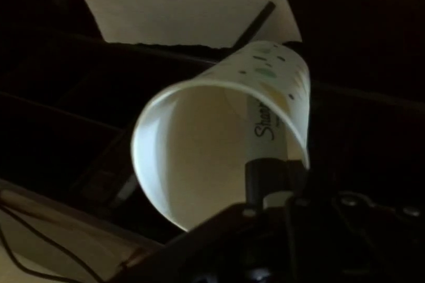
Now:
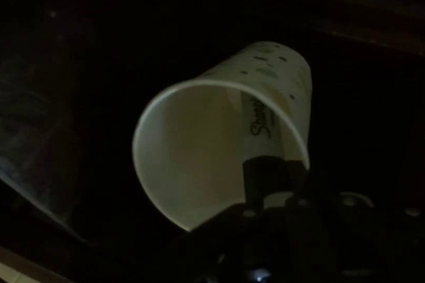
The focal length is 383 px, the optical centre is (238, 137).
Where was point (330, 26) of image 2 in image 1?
hidden
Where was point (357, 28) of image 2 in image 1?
hidden
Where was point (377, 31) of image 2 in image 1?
hidden
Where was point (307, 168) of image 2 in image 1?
on the gripper
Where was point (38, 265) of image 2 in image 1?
[83, 211]
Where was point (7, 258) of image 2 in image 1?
[66, 210]
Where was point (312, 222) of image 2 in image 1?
on the gripper
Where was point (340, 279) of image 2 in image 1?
on the gripper
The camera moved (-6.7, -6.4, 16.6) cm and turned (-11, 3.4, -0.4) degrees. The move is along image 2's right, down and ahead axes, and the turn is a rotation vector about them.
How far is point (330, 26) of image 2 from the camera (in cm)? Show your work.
In image 1: hidden, so can't triangulate
Depth by eye ≈ 30.5 cm
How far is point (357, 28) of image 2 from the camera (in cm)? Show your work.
In image 1: hidden, so can't triangulate
Depth by eye ≈ 29.8 cm
